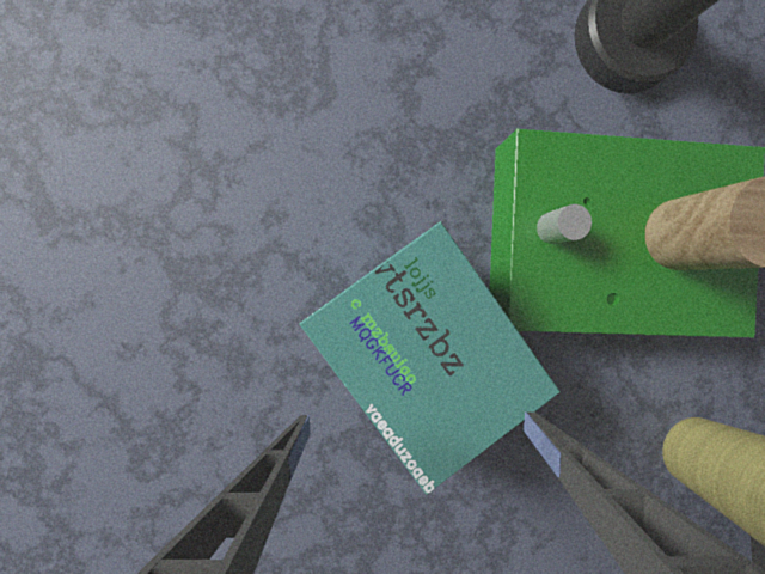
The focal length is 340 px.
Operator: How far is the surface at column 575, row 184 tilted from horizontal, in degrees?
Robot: 0°.
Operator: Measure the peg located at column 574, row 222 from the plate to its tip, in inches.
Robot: 1.0 inches.
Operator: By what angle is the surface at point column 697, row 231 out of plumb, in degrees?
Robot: 0°.
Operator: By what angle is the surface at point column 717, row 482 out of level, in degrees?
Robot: 83°.
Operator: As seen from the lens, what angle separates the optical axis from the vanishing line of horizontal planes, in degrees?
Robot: 86°.
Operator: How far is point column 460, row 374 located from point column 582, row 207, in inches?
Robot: 5.2 inches.
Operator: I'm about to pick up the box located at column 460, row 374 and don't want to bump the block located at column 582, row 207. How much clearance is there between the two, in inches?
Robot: 0.3 inches.
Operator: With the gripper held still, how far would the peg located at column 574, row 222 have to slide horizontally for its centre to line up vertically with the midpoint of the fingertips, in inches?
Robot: 5.8 inches.
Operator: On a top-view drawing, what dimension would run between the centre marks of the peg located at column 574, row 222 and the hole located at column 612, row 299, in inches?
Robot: 2.7 inches.
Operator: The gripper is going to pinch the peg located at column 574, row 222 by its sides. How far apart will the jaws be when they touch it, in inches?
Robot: 0.9 inches.
